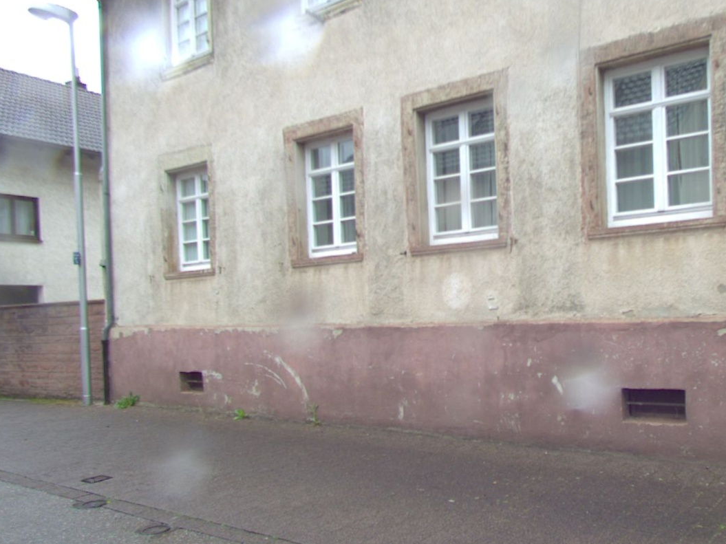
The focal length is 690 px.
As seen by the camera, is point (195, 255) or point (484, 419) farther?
point (195, 255)

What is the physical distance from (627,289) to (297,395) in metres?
4.50

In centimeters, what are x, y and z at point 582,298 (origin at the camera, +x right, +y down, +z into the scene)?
(204, 24, 617)

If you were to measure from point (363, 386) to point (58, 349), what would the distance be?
7.35m

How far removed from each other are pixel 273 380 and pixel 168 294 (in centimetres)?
268

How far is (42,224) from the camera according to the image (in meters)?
22.2

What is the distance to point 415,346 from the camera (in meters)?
7.48

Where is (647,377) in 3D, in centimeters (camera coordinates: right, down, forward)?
(248, 89, 567)

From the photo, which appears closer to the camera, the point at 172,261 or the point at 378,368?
the point at 378,368

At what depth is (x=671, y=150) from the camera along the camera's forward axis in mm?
5931

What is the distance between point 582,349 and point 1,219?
793 inches

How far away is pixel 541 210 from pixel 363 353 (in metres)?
2.70

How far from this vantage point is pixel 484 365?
6844 millimetres

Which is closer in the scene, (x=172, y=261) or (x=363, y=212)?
(x=363, y=212)

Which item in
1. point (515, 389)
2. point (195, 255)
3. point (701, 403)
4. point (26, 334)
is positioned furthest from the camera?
point (26, 334)

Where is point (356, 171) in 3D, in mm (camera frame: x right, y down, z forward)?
(-62, -1273, 9252)

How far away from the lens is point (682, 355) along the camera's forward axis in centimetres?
543

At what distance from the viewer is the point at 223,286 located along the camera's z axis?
32.6 ft

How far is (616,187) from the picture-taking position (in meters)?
6.19

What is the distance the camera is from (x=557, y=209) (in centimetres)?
641

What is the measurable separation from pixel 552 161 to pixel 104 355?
8.38m

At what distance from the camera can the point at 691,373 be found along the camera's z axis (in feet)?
17.7

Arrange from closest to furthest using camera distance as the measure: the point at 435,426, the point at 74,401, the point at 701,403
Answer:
1. the point at 701,403
2. the point at 435,426
3. the point at 74,401
